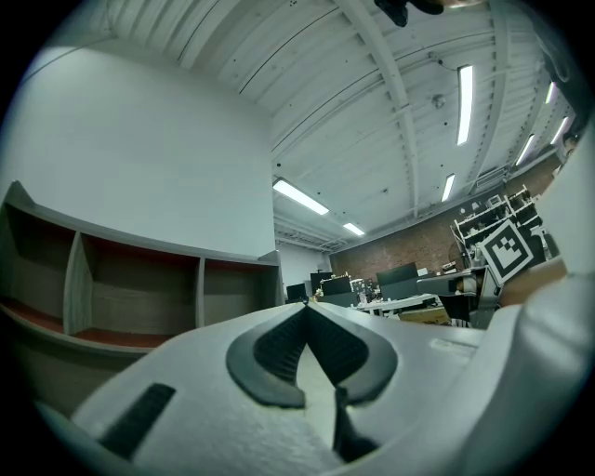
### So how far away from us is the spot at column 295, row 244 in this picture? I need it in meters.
4.60 m

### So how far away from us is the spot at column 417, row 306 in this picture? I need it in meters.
1.66 m

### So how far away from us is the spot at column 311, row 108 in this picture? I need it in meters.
1.21 m

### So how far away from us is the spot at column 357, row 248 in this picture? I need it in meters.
4.77 m

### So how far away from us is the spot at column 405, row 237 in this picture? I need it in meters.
3.82 m

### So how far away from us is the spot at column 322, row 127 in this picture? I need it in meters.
1.43 m

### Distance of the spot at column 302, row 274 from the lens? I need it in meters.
4.33 m

